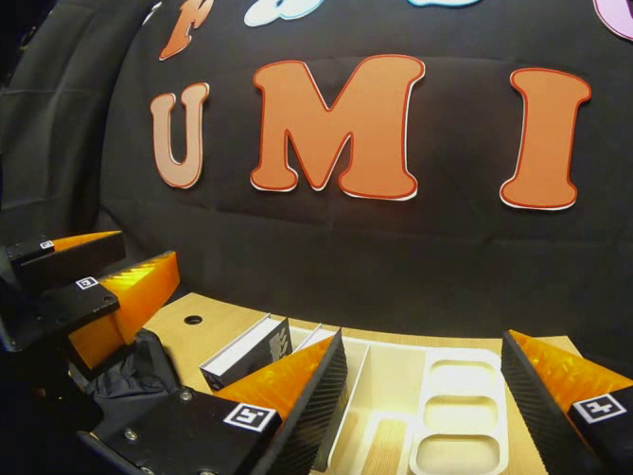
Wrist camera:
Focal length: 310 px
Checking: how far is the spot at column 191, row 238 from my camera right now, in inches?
It's about 32.4 inches away.
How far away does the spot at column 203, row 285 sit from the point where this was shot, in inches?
Somewhere near 35.0 inches.
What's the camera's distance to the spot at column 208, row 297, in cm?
91.0 centimetres, roughly.
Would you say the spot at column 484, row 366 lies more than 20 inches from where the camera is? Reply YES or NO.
NO
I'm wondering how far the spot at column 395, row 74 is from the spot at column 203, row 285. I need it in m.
About 0.815 metres.
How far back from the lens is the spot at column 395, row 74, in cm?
Looks like 42.7 centimetres.
